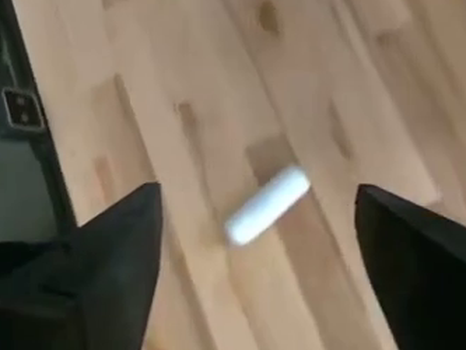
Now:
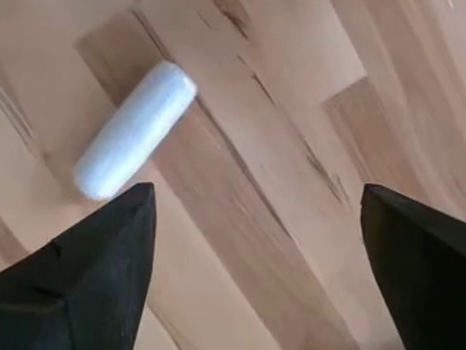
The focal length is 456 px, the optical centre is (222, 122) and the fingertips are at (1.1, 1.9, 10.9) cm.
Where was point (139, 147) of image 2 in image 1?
[267, 216]
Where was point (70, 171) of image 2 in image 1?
[224, 224]
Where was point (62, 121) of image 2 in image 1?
[227, 192]
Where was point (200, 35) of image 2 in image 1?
[319, 153]
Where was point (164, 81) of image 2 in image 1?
[289, 176]
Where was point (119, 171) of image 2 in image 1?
[253, 229]
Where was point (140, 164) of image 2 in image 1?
[266, 227]
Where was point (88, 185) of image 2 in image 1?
[233, 235]
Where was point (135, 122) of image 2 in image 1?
[267, 199]
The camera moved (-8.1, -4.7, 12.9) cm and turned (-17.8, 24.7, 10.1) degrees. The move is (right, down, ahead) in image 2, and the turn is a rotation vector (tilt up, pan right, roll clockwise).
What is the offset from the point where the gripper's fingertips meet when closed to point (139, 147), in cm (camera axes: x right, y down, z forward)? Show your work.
Match in image 1: (267, 216)
Lens distortion: small
Without the rotation = (267, 216) rotated by (17.8, -24.7, -10.1) degrees = (68, 81)
Disparity in x = 68 − 139 = -71 px
Pixels from centre = 68 − 222 = -154 px
Depth = (focal length × move right − pixels from centre × move ahead) / disparity = (456 × (-8.1) − (-154) × 12.9) / (-71) = (-3693.6 − (-1986.6)) / (-71) = -1707 / (-71) = 24.0 cm
Right of the camera = (x − centre x) × depth / focal length = (139 − 222) × 24.0 / 456 = -4.4 cm
Down from the camera = (y − centre y) × depth / focal length = (147 − 122) × 24.0 / 456 = 1.3 cm
Offset = (right, down, depth) − fingertips = (-4.4, 1.3, 24.0) − (1.1, 1.9, 10.9) = (-5.5, -0.6, 13.1) cm
Between the fingers? no
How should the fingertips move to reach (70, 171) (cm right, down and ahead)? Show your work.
Match in image 1: (224, 224)
Lens distortion: small
Without the rotation = (224, 224) rotated by (17.8, -24.7, -10.1) degrees = (23, 98)
Disparity in y = 98 − 171 = -73 px
Pixels from centre = 98 − 122 = -24 px
Depth = (focal length × move down − pixels from centre × move ahead) / disparity = (456 × (-4.7) − (-24) × 12.9) / (-73) = (-2143.2 − (-309.6)) / (-73) = -1833.6 / (-73) = 25.1 cm
Right of the camera = (x − centre x) × depth / focal length = (70 − 222) × 25.1 / 456 = -8.4 cm
Down from the camera = (y − centre y) × depth / focal length = (171 − 122) × 25.1 / 456 = 2.7 cm
Offset = (right, down, depth) − fingertips = (-8.4, 2.7, 25.1) − (1.1, 1.9, 10.9) = (-9.5, 0.8, 14.2) cm
Between the fingers? no
